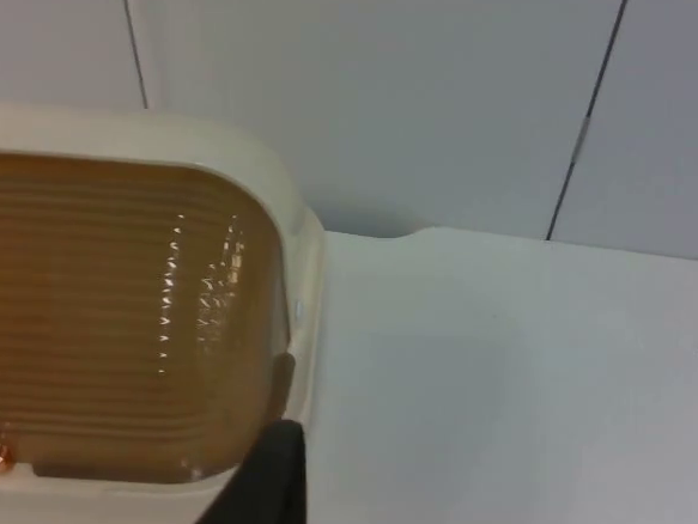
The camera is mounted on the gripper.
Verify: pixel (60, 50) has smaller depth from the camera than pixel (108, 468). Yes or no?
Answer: no
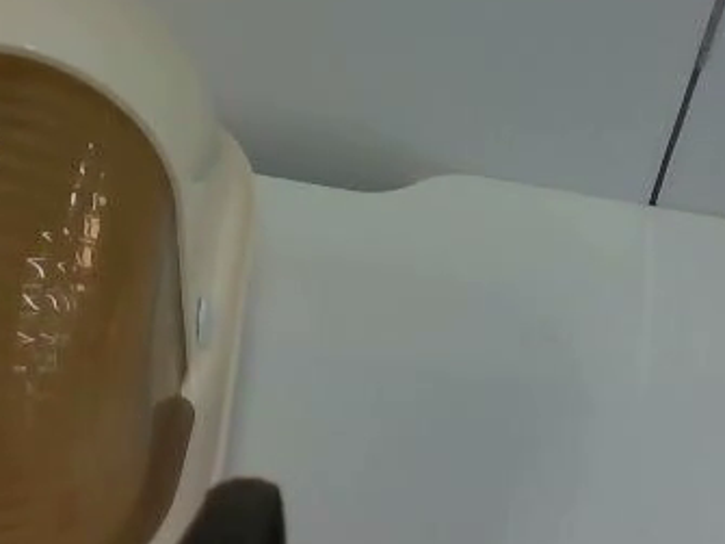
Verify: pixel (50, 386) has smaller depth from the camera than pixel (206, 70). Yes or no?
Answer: yes
